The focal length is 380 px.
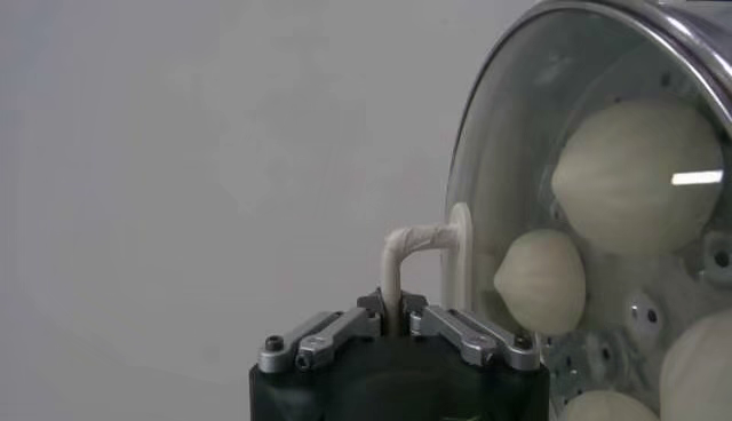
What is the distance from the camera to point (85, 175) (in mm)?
451

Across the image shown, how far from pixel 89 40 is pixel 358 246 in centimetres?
40.9

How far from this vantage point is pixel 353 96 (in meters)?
0.473

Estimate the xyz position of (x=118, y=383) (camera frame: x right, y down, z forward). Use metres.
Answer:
(-0.308, 0.212, 0.460)

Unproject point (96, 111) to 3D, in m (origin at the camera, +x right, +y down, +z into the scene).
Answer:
(-0.328, -0.121, 0.450)

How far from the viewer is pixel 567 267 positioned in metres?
0.247

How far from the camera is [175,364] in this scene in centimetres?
46.4

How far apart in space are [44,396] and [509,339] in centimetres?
56.8

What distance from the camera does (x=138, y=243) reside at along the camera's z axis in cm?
45.8

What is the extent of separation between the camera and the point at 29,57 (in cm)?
44.3

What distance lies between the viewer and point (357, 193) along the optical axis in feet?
1.562

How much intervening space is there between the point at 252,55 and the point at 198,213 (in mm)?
206

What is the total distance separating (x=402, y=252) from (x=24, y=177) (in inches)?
19.39

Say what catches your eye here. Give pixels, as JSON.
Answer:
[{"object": "glass lid", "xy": [503, 172]}]

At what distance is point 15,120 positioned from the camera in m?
0.443
